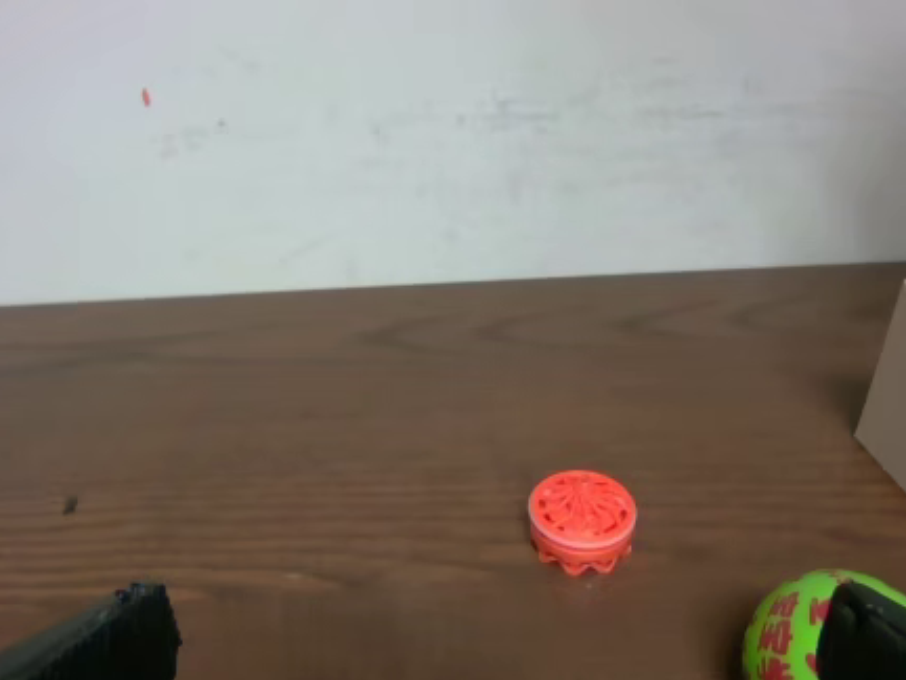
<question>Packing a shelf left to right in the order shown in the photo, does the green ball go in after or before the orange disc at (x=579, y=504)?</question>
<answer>after</answer>
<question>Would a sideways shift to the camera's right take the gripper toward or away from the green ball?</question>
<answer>toward</answer>
